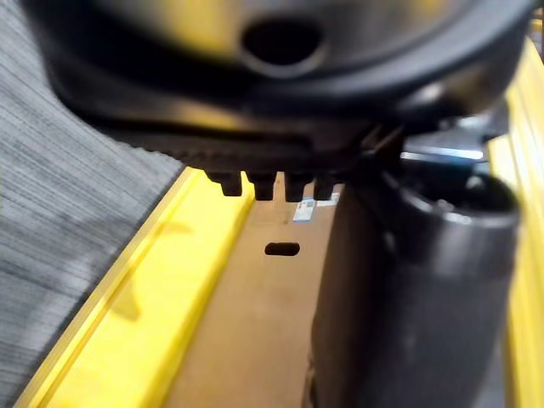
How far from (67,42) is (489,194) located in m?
0.08

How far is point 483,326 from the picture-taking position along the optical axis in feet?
0.19

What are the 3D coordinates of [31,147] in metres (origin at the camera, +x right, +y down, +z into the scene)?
(-0.475, -0.133, 0.465)

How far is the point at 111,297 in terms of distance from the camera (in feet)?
1.21

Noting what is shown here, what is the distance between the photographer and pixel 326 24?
1.52 inches

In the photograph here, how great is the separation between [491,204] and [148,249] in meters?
0.45

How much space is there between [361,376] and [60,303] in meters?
0.66

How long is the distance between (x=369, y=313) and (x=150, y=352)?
0.46 metres

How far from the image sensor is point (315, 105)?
4.7cm

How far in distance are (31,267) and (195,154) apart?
618 millimetres

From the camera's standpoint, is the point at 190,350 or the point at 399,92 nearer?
the point at 399,92

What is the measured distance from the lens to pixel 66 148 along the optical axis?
0.51m

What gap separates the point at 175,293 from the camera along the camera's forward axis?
44.6cm

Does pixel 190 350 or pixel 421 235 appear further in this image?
pixel 190 350

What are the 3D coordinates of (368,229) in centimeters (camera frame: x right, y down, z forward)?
(2.1, 0.3, 6.2)

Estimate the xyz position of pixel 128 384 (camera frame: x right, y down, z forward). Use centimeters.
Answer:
(-23.7, 25.8, 38.4)

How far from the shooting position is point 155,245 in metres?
0.42

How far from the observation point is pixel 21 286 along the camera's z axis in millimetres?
456

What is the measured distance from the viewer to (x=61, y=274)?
505 millimetres

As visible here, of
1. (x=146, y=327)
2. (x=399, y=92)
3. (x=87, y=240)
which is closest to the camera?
(x=399, y=92)

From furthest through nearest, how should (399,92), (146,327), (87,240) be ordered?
(87,240)
(146,327)
(399,92)

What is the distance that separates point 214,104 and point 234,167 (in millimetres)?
28

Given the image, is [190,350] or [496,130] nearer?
[496,130]
